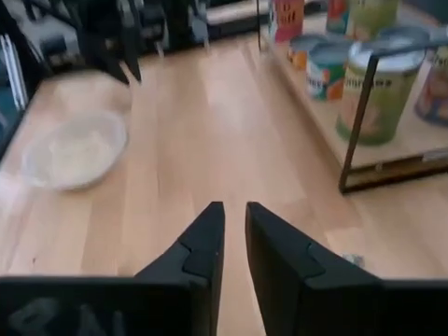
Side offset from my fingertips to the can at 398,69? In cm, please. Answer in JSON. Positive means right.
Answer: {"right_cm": 16.4}
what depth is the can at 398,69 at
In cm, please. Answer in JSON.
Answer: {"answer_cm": 27.7}
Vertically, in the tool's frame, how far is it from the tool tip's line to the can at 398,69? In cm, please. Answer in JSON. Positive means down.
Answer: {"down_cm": -4.4}
